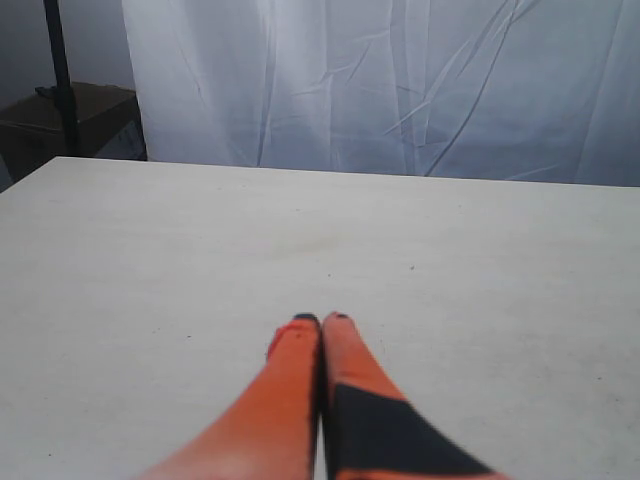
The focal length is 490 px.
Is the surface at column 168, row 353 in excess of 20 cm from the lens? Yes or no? yes
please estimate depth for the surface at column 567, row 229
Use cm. 57.6 cm from the camera.
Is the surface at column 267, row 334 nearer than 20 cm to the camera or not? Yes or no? no
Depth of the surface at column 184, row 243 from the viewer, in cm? Estimated at 52.2 cm.
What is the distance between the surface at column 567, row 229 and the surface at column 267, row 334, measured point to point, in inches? It comes to 15.0 in.
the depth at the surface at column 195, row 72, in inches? Looks like 30.2 in.
